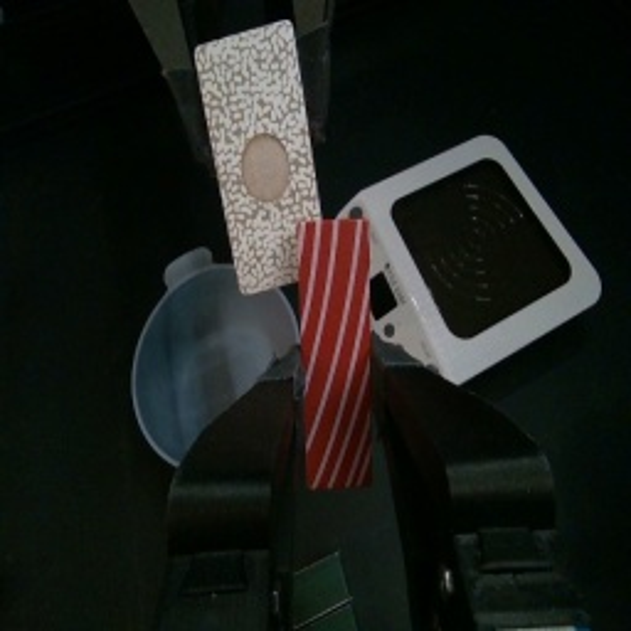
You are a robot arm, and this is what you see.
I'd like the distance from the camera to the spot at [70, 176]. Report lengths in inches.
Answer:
It's roughly 18.3 in from the lens.
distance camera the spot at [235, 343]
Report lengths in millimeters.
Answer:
Around 337 mm.
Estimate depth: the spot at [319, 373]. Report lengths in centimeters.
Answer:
Roughly 13.3 cm.
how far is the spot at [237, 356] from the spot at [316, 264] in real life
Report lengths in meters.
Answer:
Around 0.215 m.
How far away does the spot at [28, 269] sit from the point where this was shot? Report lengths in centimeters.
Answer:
It's about 40.8 cm away.
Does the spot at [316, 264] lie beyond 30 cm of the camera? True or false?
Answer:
false
